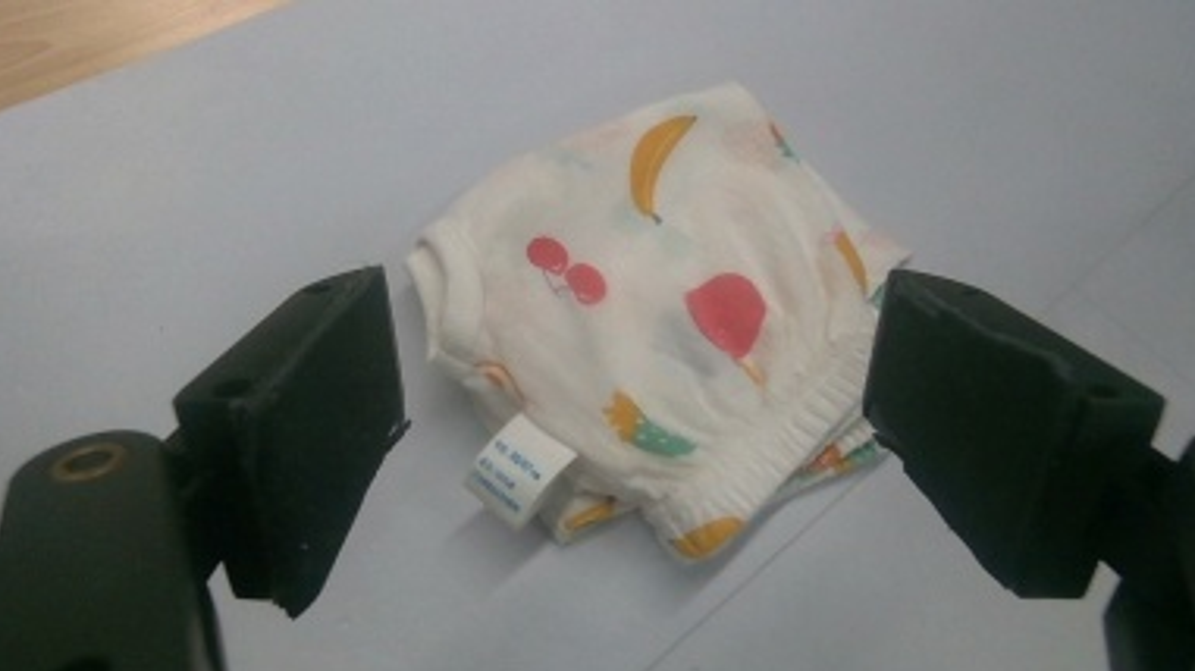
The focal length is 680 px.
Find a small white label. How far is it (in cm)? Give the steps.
Position in the image: (525, 459)
Edges: (490, 507), (542, 433)
Size in pixels = sqrt((542 - 490)^2 + (507 - 433)^2) = 90 px
Physical size ≈ 2.4 cm
Depth = focal length * physical size / size in pixels = 680 * 2.4 / 90 = 18.1 cm
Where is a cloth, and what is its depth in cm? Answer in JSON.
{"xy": [647, 274], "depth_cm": 23.3}
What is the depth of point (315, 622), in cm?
18.4
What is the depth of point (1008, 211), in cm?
27.3
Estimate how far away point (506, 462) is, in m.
0.18
